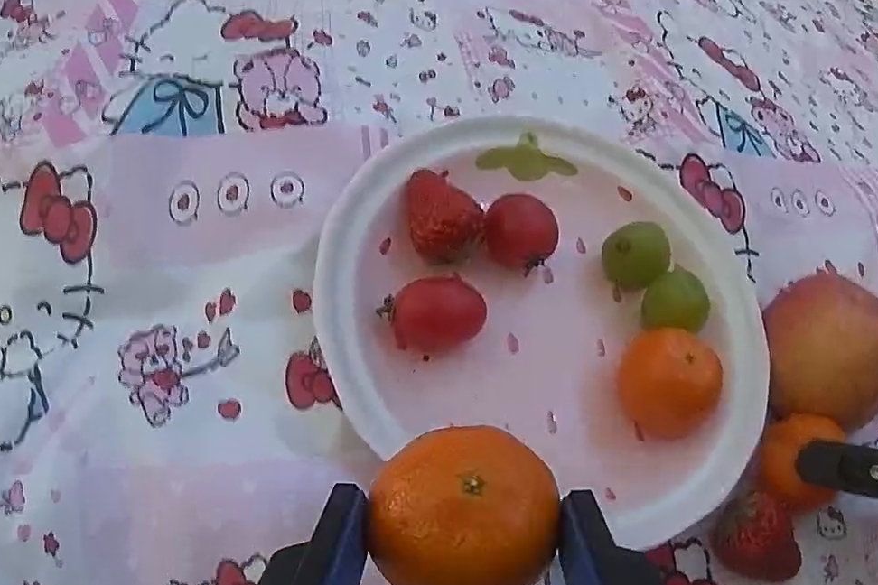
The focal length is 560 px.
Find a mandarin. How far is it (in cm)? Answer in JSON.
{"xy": [464, 506], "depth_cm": 10.4}
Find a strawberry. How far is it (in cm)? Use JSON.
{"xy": [444, 216], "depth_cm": 21.6}
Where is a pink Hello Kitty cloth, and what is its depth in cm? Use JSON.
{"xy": [58, 399], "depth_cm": 15.9}
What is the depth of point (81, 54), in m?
0.20
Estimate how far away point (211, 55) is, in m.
0.23
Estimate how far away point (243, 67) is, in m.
0.22
